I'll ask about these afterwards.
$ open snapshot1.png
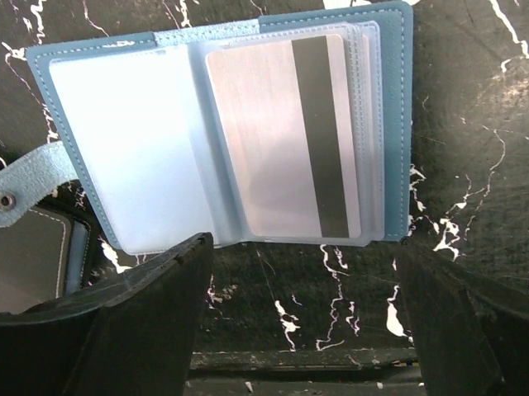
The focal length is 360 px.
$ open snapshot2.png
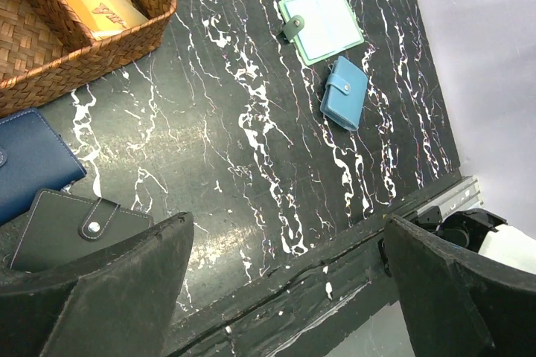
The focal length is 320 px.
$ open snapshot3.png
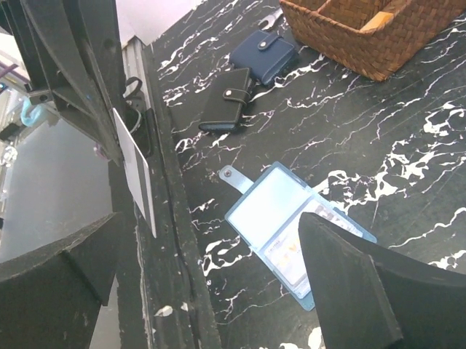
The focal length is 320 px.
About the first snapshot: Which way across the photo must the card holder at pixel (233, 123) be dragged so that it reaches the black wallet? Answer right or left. left
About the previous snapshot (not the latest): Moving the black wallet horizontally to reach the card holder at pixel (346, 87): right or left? right
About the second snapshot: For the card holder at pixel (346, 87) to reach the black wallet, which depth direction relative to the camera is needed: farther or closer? closer
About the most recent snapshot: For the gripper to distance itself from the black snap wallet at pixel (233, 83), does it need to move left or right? left
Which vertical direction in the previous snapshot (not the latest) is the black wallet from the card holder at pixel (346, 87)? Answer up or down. down
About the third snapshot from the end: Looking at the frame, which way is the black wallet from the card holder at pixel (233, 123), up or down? down
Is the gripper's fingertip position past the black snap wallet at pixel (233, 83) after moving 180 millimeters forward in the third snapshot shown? no
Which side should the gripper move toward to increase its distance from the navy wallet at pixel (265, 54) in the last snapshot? left
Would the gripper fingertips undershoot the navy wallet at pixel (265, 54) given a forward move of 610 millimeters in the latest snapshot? no
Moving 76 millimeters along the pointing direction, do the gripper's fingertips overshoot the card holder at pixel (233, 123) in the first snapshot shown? yes
